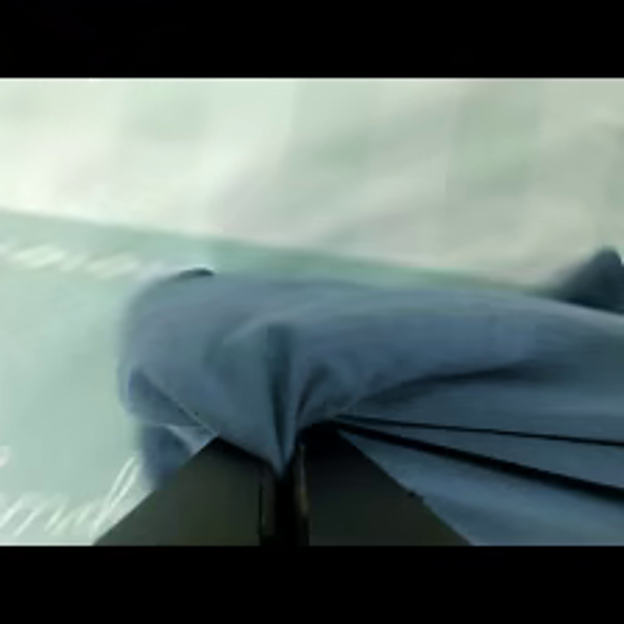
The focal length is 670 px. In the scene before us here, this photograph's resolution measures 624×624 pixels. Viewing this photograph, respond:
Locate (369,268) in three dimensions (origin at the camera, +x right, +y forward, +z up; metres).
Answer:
(0.039, 0.334, 0.027)

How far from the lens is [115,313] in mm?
331

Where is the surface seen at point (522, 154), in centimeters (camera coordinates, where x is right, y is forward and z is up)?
(11.4, 33.0, 8.3)

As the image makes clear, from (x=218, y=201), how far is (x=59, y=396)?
12.6cm

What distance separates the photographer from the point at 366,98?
0.325 m

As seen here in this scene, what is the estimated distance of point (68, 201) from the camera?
1.055ft

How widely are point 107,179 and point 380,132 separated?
0.134 m

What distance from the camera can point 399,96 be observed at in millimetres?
325

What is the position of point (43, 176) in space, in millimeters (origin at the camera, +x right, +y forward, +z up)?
(-118, 319, 70)

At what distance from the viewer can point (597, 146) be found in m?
0.331

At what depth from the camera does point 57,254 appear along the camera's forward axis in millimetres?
325

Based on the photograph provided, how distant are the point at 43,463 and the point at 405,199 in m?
0.226

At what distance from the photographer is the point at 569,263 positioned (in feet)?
1.109

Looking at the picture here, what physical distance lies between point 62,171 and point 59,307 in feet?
0.216

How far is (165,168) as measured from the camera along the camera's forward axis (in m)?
0.322

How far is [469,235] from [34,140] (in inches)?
8.47

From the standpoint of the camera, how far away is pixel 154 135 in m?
0.319

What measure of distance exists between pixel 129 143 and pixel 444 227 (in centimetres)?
15.9
